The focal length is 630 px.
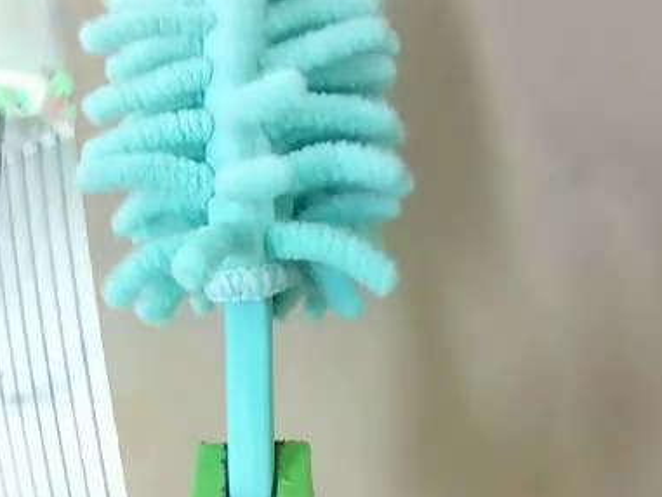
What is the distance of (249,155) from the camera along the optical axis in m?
0.11

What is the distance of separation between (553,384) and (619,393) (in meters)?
0.03

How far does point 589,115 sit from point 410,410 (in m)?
0.17

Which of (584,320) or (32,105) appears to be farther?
(32,105)

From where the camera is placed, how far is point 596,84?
0.28 meters

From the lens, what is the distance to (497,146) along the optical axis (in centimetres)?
30.1

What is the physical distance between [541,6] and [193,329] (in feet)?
0.87

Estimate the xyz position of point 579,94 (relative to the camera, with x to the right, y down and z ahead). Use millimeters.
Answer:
(121, -76, 284)

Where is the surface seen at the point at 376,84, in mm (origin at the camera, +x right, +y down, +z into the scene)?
(10, -34, 128)

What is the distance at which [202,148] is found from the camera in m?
0.12

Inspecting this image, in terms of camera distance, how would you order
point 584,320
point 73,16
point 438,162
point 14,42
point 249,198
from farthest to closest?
point 14,42 → point 73,16 → point 438,162 → point 584,320 → point 249,198

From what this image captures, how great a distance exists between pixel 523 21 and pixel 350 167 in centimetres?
22.4

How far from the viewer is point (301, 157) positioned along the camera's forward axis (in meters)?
0.12

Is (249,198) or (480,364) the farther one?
(480,364)

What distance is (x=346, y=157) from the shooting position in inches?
4.62

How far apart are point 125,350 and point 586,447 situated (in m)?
0.28

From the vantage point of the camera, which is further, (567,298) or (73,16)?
(73,16)

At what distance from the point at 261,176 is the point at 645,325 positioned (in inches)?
9.16

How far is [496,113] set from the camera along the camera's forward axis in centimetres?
30.1

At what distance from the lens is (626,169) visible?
0.905 feet

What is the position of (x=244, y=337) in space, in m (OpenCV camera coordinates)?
(-0.017, 0.018, 0.122)

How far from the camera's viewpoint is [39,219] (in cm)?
62.1

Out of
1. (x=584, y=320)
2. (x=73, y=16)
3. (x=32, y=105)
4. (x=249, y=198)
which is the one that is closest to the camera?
(x=249, y=198)
